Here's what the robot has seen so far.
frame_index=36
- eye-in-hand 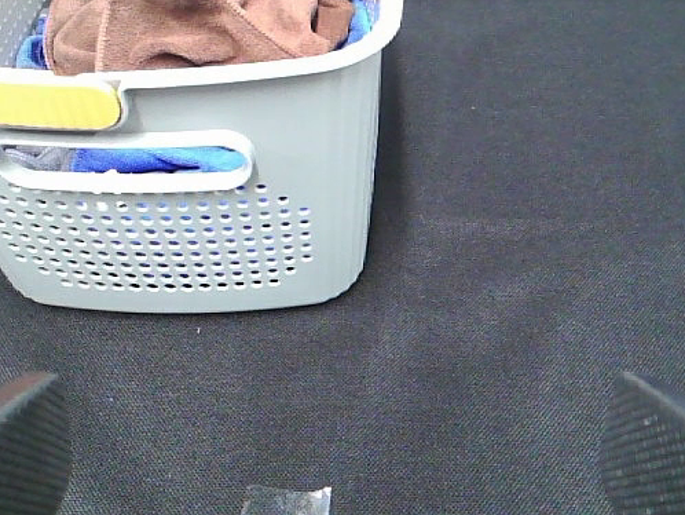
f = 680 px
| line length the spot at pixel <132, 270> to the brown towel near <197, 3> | 0.185 m |
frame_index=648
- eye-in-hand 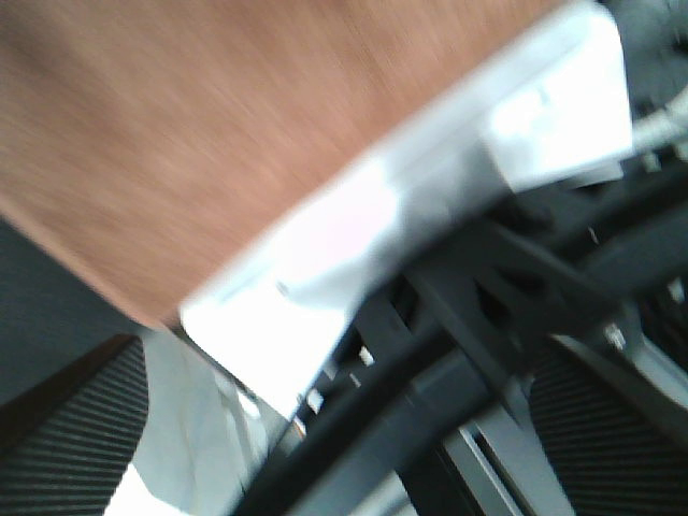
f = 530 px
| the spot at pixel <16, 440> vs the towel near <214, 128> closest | The spot at pixel <16, 440> |
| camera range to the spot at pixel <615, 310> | 0.304 m |
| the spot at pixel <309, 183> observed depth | 0.214 m |
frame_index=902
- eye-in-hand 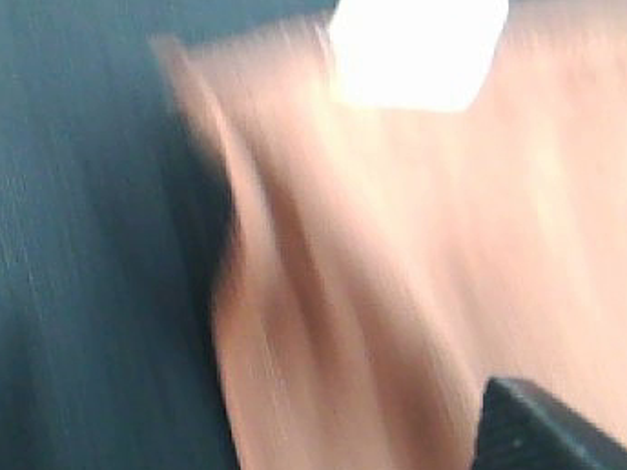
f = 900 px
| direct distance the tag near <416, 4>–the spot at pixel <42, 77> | 0.092 m |
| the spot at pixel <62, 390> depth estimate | 0.188 m |
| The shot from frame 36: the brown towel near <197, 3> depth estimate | 0.445 m |
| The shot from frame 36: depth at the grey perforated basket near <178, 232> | 0.357 m |
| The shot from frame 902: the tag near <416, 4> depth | 0.222 m |
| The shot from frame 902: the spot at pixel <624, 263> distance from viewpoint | 0.213 m |
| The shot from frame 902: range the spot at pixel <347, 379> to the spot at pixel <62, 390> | 0.061 m |
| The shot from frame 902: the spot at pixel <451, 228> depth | 0.209 m |
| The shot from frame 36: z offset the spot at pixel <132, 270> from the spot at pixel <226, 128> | 0.087 m |
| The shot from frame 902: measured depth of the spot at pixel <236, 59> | 0.211 m |
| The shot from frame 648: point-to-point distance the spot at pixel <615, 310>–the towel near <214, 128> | 0.245 m |
